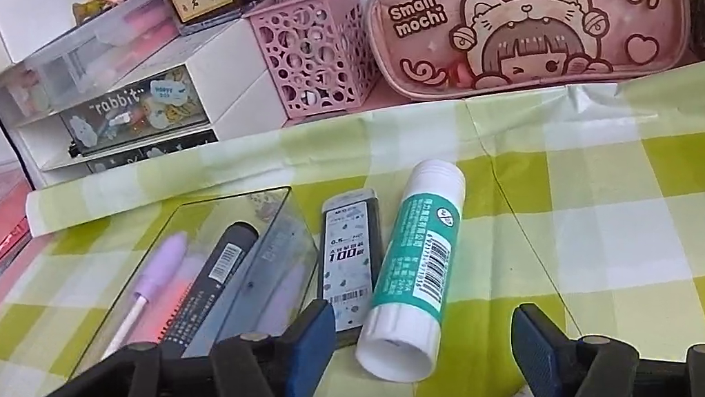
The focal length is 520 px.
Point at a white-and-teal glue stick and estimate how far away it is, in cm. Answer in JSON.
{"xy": [418, 274], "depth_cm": 19.3}
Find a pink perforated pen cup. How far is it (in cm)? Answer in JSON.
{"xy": [311, 60], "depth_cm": 38.6}
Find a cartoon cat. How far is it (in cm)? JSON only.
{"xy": [528, 22], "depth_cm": 31.9}
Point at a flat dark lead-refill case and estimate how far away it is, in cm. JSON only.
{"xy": [347, 257], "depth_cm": 24.5}
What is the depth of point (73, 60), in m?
0.293
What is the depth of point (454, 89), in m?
0.359
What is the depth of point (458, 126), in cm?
31.3
